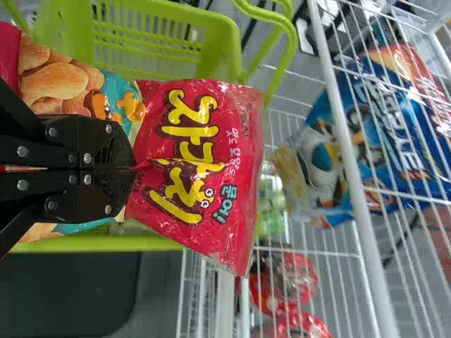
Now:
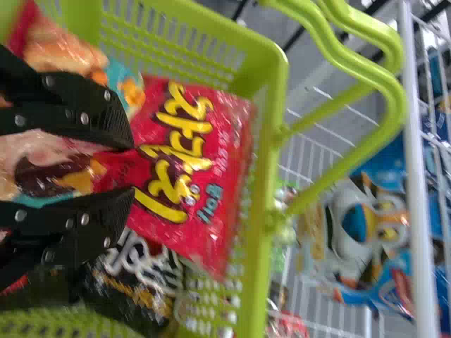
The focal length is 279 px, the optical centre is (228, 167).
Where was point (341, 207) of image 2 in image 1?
[308, 149]
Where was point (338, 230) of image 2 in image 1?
[310, 167]
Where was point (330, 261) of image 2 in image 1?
[310, 193]
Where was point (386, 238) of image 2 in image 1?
[344, 160]
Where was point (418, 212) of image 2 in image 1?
[337, 112]
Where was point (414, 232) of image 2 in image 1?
[337, 124]
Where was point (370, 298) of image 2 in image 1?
[346, 211]
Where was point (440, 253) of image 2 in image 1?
[382, 156]
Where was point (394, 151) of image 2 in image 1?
hidden
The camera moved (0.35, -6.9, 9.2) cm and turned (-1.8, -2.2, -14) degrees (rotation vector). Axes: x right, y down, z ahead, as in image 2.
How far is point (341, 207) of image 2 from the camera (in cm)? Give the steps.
Same point in image 1: (308, 149)
Lens distortion: small
Without the rotation = (308, 149) rotated by (1.8, 2.2, 14) degrees = (323, 161)
Disparity in y = 161 - 207 = -46 px
Pixels from centre = 161 - 167 = -6 px
Depth = (focal length * move down - pixels from centre * move ahead) / disparity = (279 * (-6.9) - (-6) * 9.2) / (-46) = (-1925.1 - (-55.2)) / (-46) = -1869.9 / (-46) = 40.6 cm
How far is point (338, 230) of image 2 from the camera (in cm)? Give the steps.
Same point in image 1: (310, 167)
Lens distortion: small
Without the rotation = (310, 167) rotated by (1.8, 2.2, 14) degrees = (320, 180)
Disparity in y = 180 - 230 = -50 px
Pixels from centre = 180 - 167 = 13 px
Depth = (focal length * move down - pixels from centre * move ahead) / disparity = (279 * (-6.9) - 13 * 9.2) / (-50) = (-1925.1 - 119.6) / (-50) = -2044.7 / (-50) = 40.9 cm
